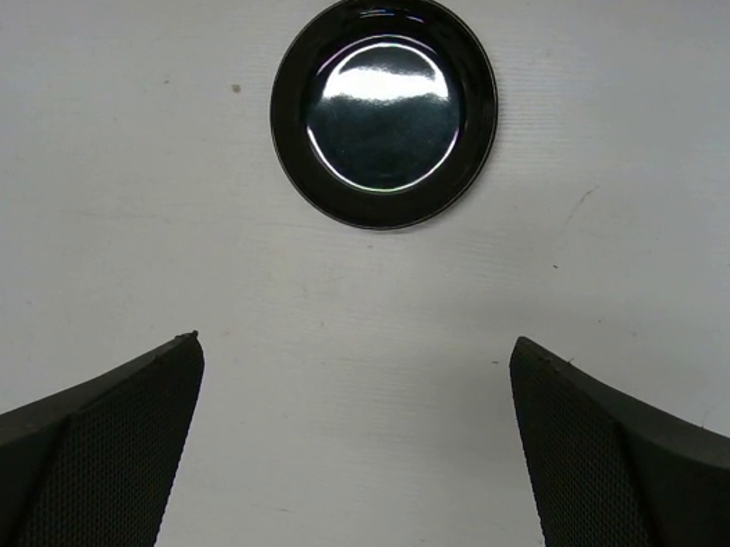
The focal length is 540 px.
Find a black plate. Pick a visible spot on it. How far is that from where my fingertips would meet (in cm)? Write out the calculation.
Where the fingertips would meet: pixel (354, 347), depth: about 14.9 cm
Black plate: pixel (385, 100), depth: about 35.8 cm
Forward = object depth - fingertip depth = 35.8 - 14.9 = 20.9 cm
Right of the fingertips: about 1.1 cm
Down from the fingertips: about -14.1 cm
Total distance = sqrt(forward^2 + right^2 + down^2) = sqrt(20.9^2 + 1.1^2 + (-14.1)^2) = 25.2 cm
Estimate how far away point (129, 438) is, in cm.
10.5
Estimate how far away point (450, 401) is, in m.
0.389
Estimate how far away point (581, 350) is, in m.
0.365
